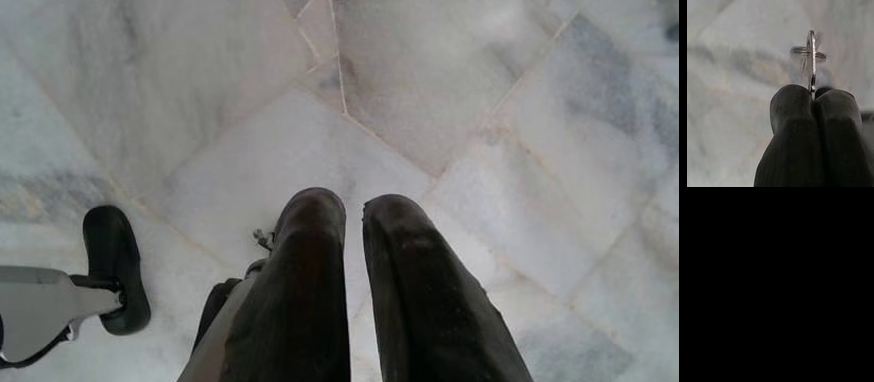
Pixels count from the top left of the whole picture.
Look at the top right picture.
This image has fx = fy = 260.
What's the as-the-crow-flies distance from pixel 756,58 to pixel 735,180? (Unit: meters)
Approx. 0.313 meters.
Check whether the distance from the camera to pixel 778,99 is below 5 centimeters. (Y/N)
N.
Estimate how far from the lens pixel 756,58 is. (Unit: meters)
Approx. 0.642 meters.
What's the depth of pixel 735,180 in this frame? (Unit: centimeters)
Approx. 65.5 centimeters.
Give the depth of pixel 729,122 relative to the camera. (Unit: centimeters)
Approx. 65.5 centimeters.
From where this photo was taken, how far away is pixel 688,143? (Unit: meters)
Approx. 0.672 meters.
